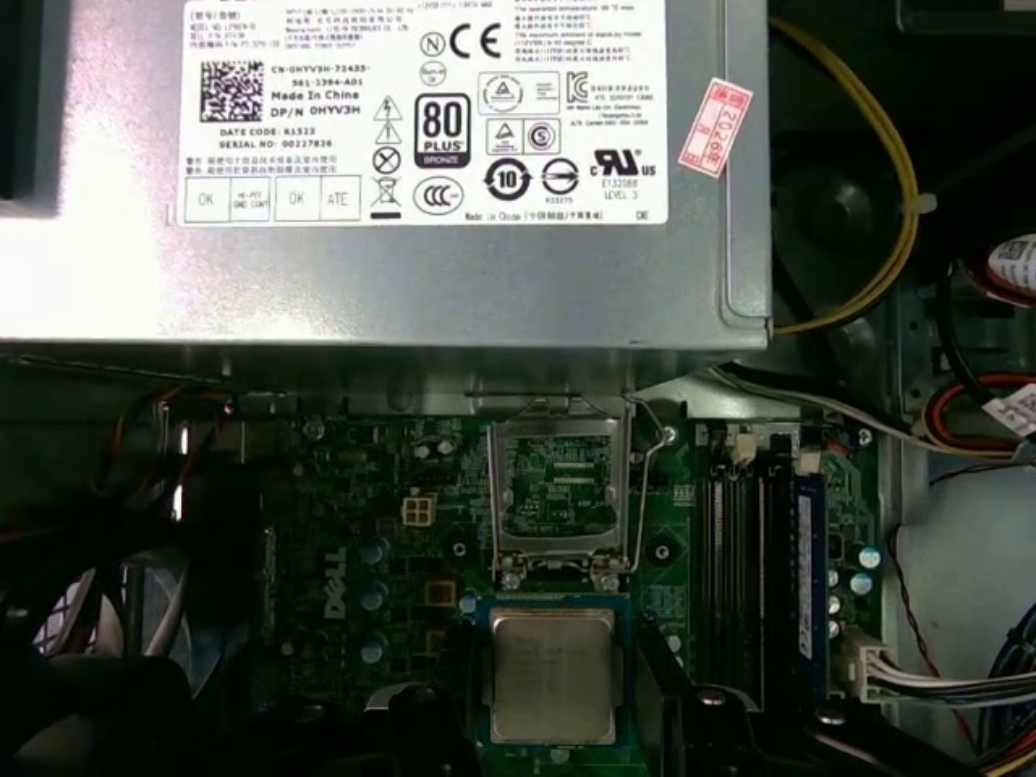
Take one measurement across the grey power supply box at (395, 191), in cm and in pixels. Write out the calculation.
True size: about 11.7 cm
Edges: (36, 191), (768, 191)
Size in pixels = 768 - 36 = 732 px
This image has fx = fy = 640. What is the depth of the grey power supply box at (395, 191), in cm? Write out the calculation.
Depth = focal length * true size / size in pixels = 640 * 11.7 / 732 = 10.2 cm
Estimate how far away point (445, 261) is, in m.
0.101
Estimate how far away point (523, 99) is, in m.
0.101
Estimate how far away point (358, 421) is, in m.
0.243
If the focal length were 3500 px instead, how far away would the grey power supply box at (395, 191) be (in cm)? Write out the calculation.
Depth = focal length * true size / size in pixels = 3500 * 11.7 / 732 = 55.9 cm
